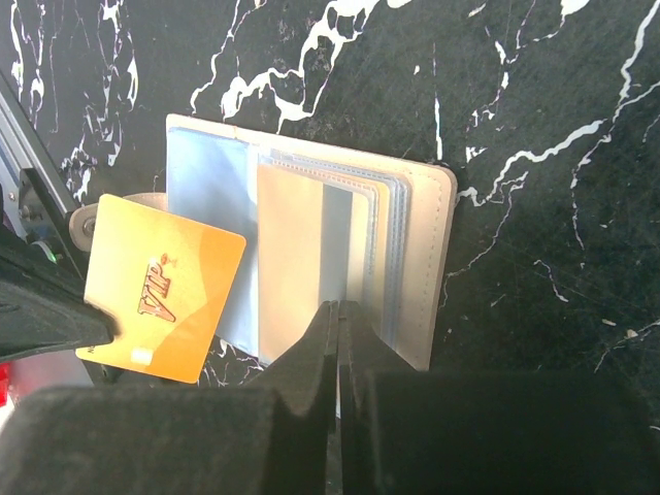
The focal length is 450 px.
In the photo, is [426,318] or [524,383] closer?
[524,383]

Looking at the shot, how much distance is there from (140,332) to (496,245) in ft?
0.496

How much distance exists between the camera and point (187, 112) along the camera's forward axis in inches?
8.43

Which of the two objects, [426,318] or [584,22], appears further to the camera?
[426,318]

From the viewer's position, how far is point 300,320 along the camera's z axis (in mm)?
175

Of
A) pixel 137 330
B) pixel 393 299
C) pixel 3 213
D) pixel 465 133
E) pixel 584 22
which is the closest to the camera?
pixel 584 22

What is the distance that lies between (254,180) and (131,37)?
0.394 feet

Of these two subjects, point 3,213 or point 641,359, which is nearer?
point 641,359

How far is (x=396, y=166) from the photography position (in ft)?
0.444

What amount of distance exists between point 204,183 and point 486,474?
0.192 meters

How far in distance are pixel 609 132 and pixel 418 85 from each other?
5.3cm

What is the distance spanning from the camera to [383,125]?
5.56 inches

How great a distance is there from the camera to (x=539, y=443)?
0.033 meters

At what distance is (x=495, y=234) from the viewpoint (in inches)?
4.88

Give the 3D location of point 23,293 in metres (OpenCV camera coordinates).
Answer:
(-0.117, 0.018, 0.173)

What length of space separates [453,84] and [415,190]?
1.22 inches

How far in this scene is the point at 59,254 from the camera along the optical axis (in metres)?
0.370

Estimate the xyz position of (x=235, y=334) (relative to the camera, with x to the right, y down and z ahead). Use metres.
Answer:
(-0.045, 0.041, 0.214)

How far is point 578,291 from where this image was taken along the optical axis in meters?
0.112

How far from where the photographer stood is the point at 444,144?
0.128 metres

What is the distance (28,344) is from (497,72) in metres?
0.202

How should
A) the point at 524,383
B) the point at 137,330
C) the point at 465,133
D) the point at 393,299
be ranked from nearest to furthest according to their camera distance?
the point at 524,383 < the point at 465,133 < the point at 393,299 < the point at 137,330

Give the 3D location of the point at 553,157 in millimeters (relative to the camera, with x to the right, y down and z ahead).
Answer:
(56, -23, 109)
